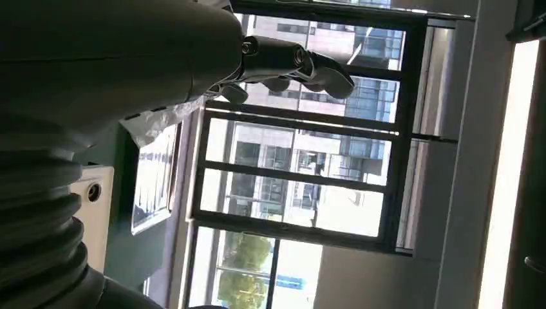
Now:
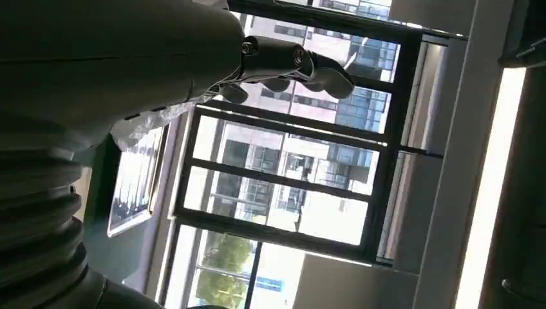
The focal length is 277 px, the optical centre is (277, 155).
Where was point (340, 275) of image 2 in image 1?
[360, 268]
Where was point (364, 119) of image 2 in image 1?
[374, 111]
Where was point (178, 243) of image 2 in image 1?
[197, 244]
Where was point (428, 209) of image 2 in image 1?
[446, 196]
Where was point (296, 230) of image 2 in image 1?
[313, 226]
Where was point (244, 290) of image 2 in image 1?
[265, 289]
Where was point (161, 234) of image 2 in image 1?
[180, 235]
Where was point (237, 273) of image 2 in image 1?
[257, 273]
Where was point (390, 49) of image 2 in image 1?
[396, 37]
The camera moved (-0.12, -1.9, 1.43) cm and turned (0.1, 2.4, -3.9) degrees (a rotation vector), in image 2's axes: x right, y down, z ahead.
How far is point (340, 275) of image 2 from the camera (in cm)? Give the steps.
In image 1: (360, 268)
Lens distortion: small
Corrected for the turn = (360, 268) rotated by (-0.1, -2.4, 3.9) degrees = (340, 272)
Disparity in y = 272 - 275 = -3 px, too small to triangulate
Depth ≈ 292.4 cm
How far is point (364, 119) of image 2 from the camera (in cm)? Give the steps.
In image 1: (374, 111)
Lens distortion: small
Corrected for the turn = (374, 111) rotated by (-0.1, -2.4, 3.9) degrees = (364, 118)
Disparity in y = 118 - 119 = -1 px, too small to triangulate
Depth ≈ 302.9 cm
